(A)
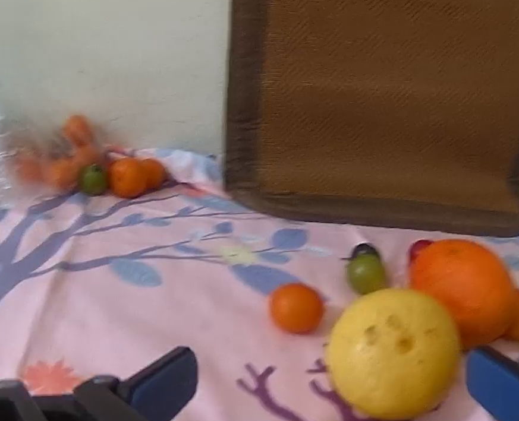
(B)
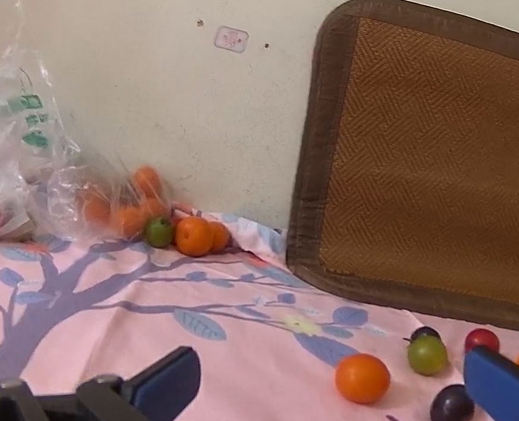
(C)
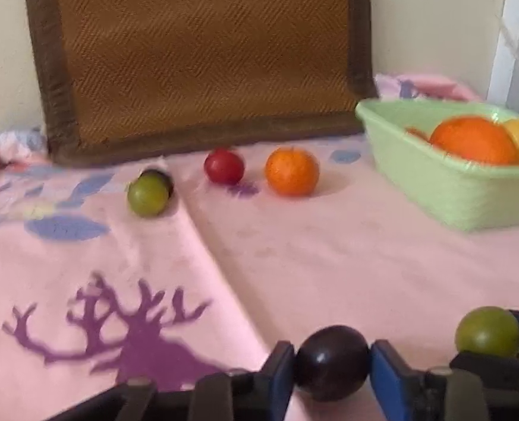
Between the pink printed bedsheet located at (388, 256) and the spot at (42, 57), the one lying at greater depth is the spot at (42, 57).
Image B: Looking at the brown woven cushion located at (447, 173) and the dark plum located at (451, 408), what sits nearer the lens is the dark plum.
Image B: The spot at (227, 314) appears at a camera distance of 31 centimeters.
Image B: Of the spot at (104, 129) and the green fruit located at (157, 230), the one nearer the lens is the green fruit located at (157, 230).
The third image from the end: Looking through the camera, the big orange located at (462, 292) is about 23 centimeters away.
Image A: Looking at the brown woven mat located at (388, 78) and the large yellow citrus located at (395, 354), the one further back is the brown woven mat.
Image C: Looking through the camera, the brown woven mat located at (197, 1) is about 43 centimeters away.
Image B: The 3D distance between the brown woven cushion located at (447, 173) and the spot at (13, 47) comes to 47 centimeters.
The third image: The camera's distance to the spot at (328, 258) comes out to 24 centimeters.
